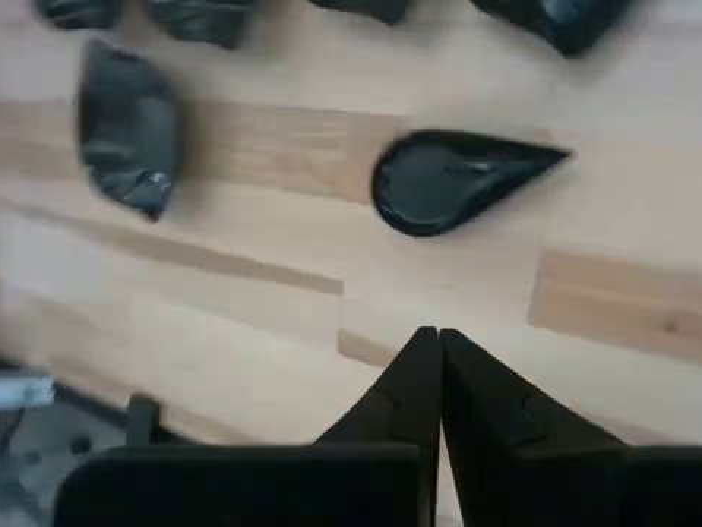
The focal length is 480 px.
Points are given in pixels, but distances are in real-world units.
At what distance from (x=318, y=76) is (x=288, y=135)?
3.9 centimetres

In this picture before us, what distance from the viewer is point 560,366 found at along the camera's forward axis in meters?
0.230

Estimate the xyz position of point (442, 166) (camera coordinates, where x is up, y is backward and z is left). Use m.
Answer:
(0.047, -0.228, -0.045)

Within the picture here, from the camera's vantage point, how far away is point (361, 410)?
68 millimetres

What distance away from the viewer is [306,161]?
0.284 m

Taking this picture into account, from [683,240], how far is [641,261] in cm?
1.9

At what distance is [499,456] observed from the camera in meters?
0.062

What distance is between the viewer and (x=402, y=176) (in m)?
0.240

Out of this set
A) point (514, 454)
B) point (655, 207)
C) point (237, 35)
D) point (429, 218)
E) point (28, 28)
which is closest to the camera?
point (514, 454)

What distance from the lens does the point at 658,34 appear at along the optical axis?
18.2 cm

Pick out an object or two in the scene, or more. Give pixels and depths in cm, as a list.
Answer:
- glossy black teardrop-shaped plate (455, 176): 22.4 cm

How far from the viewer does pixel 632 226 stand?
20.1cm

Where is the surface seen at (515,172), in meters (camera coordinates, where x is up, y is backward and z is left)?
(0.042, -0.211, -0.075)

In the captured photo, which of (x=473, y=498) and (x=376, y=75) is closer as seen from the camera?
(x=473, y=498)

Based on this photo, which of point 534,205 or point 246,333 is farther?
point 246,333

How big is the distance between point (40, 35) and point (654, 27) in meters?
0.409

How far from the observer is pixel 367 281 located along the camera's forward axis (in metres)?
0.279

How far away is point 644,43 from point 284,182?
0.199m
